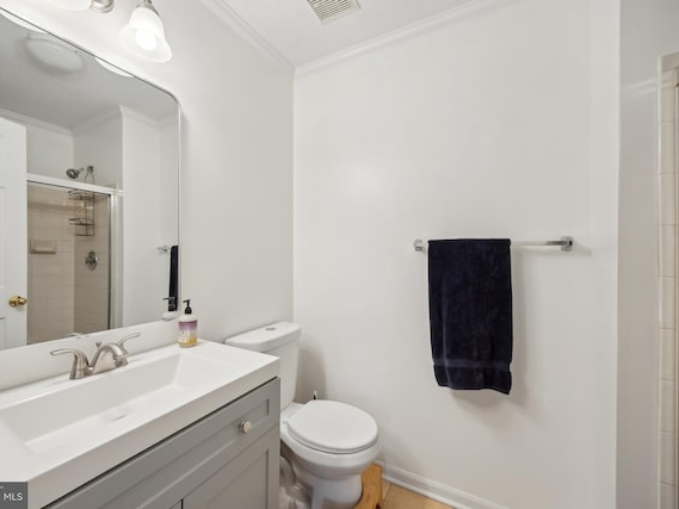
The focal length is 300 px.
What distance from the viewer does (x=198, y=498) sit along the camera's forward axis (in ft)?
2.42

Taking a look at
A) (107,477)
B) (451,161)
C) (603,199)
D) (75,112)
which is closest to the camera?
(107,477)

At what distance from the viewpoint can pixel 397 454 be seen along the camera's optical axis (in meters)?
1.56

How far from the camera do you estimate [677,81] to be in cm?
99

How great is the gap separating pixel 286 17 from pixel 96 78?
0.93 m

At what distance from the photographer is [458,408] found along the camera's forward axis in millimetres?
1434

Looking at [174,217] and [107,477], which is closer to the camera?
[107,477]

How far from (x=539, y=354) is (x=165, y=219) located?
5.41ft

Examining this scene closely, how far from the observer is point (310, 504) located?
1313 mm

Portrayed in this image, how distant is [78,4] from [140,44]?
174mm

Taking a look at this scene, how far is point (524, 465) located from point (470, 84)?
67.5 inches

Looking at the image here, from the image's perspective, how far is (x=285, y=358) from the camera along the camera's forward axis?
1.52 metres

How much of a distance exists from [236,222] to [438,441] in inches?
57.7

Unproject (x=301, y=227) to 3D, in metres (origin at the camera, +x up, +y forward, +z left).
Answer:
(0.17, 1.85, 0.24)

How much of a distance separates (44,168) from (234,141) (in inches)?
30.0

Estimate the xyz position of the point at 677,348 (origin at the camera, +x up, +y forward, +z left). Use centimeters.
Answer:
(-30, 98, -106)

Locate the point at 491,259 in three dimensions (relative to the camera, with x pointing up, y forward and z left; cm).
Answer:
(-2, 133, -66)

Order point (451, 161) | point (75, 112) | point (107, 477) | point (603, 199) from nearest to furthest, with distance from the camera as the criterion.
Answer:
point (107, 477) < point (75, 112) < point (603, 199) < point (451, 161)

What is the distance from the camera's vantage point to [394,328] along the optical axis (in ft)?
5.17

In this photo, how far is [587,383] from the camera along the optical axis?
1221mm

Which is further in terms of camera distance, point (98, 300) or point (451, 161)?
point (451, 161)

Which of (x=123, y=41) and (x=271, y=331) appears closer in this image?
(x=123, y=41)

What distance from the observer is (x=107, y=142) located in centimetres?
102
